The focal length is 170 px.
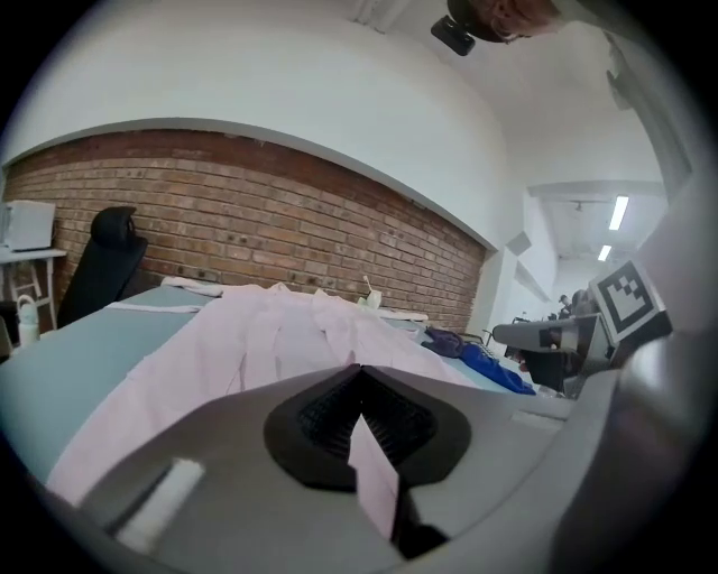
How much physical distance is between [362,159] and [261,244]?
59.4cm

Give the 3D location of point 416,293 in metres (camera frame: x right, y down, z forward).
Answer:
(0.400, 0.055, 1.106)

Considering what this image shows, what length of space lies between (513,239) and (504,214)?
0.25m

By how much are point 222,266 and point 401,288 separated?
965 millimetres

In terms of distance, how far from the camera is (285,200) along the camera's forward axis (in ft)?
2.27

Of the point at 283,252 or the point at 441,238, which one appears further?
the point at 441,238

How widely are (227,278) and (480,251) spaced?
192.0 centimetres

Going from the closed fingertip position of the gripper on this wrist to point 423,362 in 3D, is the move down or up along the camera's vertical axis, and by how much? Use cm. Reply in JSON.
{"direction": "down", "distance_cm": 12.8}

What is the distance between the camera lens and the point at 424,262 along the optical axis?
1092 millimetres

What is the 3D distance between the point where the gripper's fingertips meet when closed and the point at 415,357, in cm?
32.8

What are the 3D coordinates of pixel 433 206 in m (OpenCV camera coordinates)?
(0.460, -0.474, 0.921)

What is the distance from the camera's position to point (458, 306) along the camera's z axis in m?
1.35

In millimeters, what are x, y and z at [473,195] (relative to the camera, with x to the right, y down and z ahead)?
(843, -650, 1001)

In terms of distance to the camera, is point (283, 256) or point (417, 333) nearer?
point (417, 333)

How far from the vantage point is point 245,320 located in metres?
0.36

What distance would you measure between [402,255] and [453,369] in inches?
30.03

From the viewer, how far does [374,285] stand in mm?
956

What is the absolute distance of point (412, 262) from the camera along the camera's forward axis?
41.22 inches

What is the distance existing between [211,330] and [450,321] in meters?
1.54

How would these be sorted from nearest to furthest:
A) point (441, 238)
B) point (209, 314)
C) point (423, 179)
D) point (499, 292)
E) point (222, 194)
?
point (209, 314), point (222, 194), point (423, 179), point (441, 238), point (499, 292)

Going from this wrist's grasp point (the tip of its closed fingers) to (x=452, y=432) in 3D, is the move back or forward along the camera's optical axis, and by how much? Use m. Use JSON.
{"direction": "back", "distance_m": 0.070}

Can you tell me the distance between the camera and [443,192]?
0.88 metres

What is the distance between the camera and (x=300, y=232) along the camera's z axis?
747 mm

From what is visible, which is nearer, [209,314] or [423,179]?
[209,314]

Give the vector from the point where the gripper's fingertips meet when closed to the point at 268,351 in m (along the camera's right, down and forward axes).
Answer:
(-0.171, 0.069, 0.169)

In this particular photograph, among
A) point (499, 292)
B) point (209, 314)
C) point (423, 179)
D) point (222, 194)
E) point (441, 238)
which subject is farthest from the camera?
point (499, 292)

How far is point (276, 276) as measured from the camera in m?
0.73
